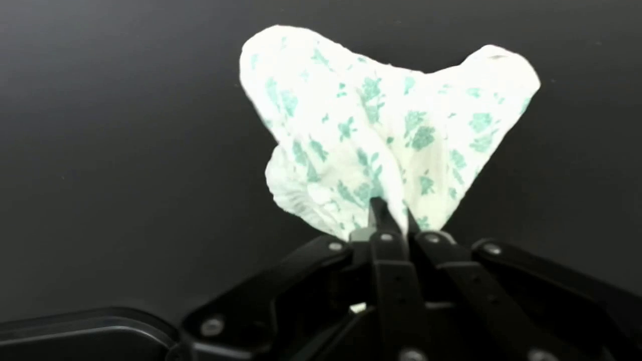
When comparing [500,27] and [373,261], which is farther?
[500,27]

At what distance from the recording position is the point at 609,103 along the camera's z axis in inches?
10.62

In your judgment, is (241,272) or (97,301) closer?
(241,272)

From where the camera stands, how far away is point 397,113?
6.55 inches

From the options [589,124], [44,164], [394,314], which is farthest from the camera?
[44,164]

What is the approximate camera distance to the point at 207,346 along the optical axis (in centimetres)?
8.0

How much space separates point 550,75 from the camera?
0.264 m

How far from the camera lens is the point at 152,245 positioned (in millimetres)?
350

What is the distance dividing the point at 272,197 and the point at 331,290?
205 mm

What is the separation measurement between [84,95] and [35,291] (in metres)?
0.232

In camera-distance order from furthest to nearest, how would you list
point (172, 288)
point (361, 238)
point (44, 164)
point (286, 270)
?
point (172, 288) → point (44, 164) → point (361, 238) → point (286, 270)

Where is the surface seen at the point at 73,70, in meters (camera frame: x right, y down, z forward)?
(-0.193, -0.086, 0.285)

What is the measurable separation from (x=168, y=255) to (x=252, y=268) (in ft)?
0.267

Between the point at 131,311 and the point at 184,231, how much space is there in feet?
0.402

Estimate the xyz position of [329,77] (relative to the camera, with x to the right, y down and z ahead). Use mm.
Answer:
(3, -46, 162)

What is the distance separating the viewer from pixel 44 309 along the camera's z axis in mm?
394

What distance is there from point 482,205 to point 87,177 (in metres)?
0.343

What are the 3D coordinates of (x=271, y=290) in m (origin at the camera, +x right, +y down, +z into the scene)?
(-0.014, 0.029, 0.098)

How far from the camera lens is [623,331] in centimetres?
8.8

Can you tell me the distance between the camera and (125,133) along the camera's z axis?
0.304 meters

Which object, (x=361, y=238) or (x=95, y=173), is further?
(x=95, y=173)

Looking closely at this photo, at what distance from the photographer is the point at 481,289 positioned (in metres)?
0.094
